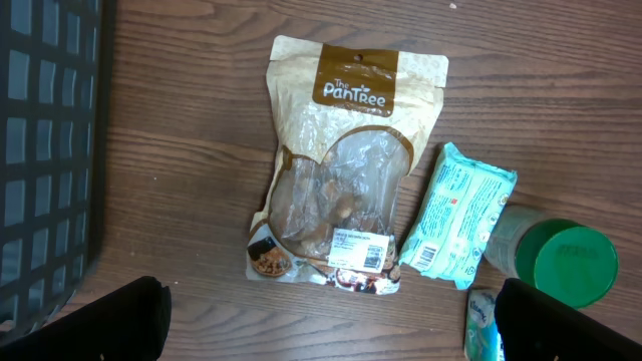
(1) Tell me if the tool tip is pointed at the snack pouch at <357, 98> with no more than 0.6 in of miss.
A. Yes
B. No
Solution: B. No
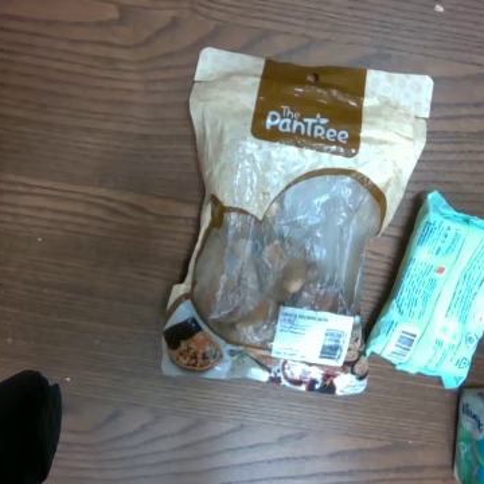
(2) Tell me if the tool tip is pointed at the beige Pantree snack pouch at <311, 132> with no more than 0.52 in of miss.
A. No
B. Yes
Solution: A. No
